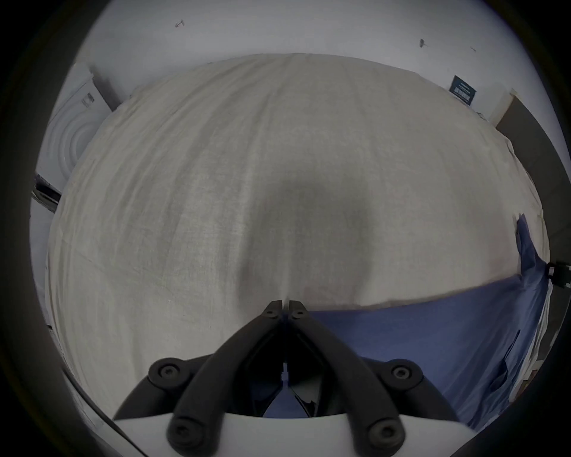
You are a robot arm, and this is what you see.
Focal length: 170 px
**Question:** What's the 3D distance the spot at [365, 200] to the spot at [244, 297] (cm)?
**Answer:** 12.6

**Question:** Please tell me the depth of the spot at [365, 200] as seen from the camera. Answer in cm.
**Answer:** 13.5

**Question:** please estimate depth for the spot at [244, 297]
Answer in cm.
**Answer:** 11.4

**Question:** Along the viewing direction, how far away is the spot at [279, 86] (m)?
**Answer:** 0.222

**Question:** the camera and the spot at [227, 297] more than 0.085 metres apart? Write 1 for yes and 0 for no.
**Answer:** 1

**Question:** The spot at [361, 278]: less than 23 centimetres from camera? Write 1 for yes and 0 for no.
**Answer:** 1

